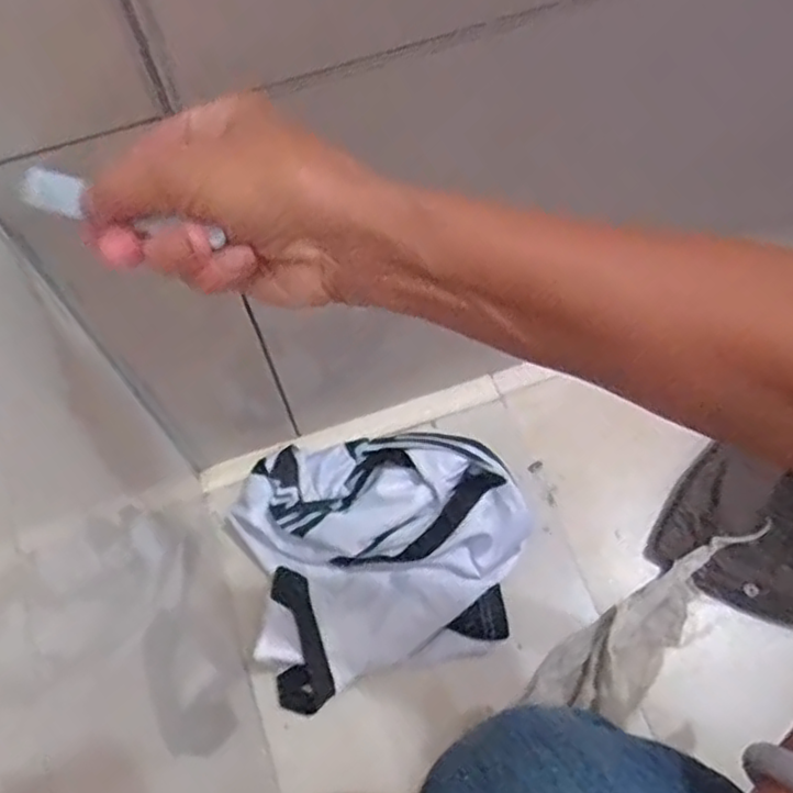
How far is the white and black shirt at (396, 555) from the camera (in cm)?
61.9
